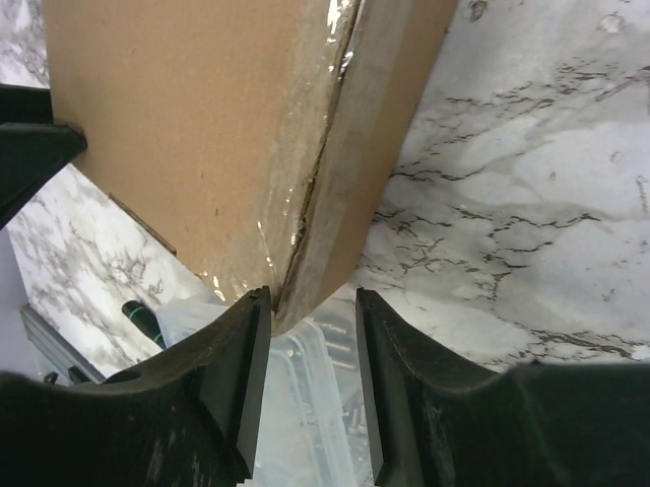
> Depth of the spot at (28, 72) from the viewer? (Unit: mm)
It's roughly 375mm from the lens.
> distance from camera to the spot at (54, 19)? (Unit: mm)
190mm or so.
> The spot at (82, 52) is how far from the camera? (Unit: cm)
The depth is 18.2cm.
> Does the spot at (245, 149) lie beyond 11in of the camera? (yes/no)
No.
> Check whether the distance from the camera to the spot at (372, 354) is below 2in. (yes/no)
No.
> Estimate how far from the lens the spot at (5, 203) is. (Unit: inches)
About 7.7in.
